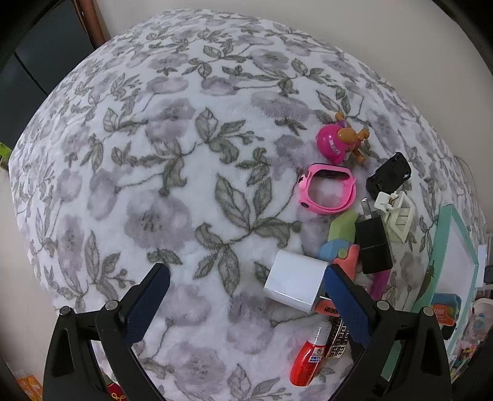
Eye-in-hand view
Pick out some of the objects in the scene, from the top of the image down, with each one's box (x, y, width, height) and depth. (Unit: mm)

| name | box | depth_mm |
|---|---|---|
| pink toy figure | [316, 112, 53, 53] | 157 |
| black plastic part | [366, 152, 45, 48] | 169 |
| pink wristband | [298, 163, 58, 52] | 173 |
| white plastic part | [387, 191, 28, 52] | 158 |
| white plastic part | [374, 192, 25, 21] | 163 |
| green plastic block | [327, 210, 31, 33] | 163 |
| black plastic part | [355, 215, 38, 59] | 136 |
| white plastic part | [263, 250, 65, 62] | 133 |
| black gold patterned object | [327, 317, 22, 41] | 137 |
| red glue bottle | [290, 319, 42, 68] | 130 |

